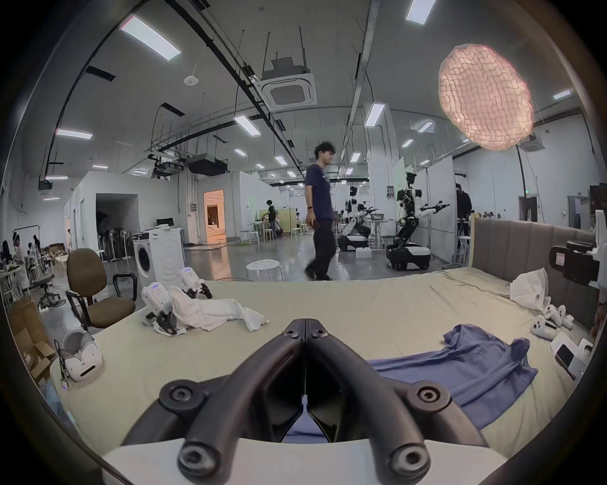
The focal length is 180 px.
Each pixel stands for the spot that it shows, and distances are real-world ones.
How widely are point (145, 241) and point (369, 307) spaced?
8.333 feet

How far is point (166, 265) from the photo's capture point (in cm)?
193.5

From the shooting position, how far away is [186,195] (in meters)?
6.026

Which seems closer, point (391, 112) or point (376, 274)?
point (376, 274)

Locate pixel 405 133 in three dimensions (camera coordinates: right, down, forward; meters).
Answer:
(3.964, -4.289, 5.404)

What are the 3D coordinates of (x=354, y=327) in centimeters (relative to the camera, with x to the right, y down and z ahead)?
(17.0, 28.5, 54.6)

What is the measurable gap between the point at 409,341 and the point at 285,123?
755.5cm

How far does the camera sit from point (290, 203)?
7310 mm

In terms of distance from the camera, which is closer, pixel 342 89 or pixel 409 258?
pixel 409 258

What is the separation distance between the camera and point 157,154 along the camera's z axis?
423.1cm

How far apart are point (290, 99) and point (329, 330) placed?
380.7cm

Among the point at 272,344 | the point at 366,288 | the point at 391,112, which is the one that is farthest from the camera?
the point at 391,112

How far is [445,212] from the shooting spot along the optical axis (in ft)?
7.751

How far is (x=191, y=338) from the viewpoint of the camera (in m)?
0.475

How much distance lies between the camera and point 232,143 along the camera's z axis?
638.1cm

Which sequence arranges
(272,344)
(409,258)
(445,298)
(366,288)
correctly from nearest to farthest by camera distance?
1. (272,344)
2. (445,298)
3. (366,288)
4. (409,258)

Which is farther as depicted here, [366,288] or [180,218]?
[180,218]

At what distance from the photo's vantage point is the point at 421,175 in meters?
3.083

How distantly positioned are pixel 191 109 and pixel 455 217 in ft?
24.493

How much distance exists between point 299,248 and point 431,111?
22.796 ft

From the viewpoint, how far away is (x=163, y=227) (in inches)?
77.00

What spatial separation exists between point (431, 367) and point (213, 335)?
659 millimetres

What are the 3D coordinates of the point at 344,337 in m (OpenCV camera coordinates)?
(0.125, 0.294, 0.498)
